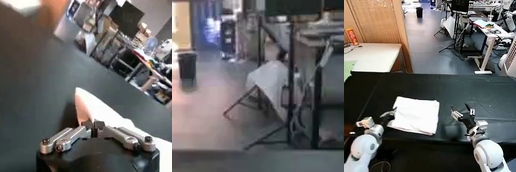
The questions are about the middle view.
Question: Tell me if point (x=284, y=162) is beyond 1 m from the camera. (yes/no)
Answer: no

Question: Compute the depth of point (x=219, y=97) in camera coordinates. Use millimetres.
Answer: 4270 mm

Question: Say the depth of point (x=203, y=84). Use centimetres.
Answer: 495.6 cm

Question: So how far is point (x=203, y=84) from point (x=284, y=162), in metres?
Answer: 4.447 m

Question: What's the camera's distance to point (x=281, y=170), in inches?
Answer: 21.9 in

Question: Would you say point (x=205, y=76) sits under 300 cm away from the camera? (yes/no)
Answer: no

